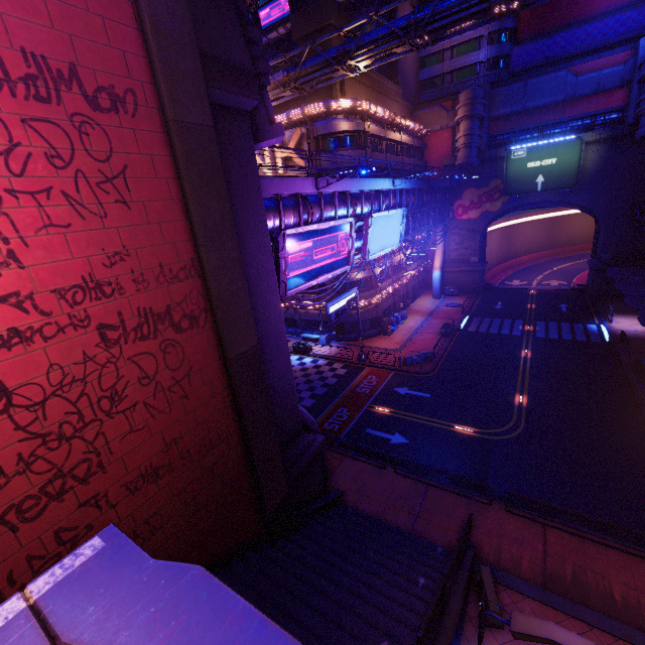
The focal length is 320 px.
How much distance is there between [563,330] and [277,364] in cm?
3272

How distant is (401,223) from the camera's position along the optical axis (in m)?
26.5

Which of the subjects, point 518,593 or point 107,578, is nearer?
point 107,578

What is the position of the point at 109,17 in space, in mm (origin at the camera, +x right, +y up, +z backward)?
(-4371, 6252, -6613)

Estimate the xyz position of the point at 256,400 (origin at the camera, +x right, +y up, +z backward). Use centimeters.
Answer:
(-218, -258, -1067)

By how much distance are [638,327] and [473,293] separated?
18.9 meters

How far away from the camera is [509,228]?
58.4m

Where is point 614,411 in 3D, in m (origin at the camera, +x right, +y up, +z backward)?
(18.67, -5.71, -20.64)

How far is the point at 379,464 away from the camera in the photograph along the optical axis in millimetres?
18672

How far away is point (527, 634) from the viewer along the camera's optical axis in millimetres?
6234

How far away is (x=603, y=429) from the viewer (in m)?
19.3

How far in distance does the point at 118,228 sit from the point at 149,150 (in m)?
2.02

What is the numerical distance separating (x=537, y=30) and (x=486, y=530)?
59.2 m

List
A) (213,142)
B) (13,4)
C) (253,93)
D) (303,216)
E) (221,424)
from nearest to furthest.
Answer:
(13,4) → (213,142) → (221,424) → (253,93) → (303,216)

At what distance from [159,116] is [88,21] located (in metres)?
1.82

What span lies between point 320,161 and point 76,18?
2652cm

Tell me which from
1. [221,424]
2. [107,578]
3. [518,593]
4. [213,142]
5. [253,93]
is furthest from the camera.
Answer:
[518,593]

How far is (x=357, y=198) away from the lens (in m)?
21.0

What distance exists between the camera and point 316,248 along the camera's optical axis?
16.7 meters

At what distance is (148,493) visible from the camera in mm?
8117

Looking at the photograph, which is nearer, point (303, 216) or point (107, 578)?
point (107, 578)

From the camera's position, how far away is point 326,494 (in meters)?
16.5

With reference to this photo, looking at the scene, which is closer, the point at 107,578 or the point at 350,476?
the point at 107,578
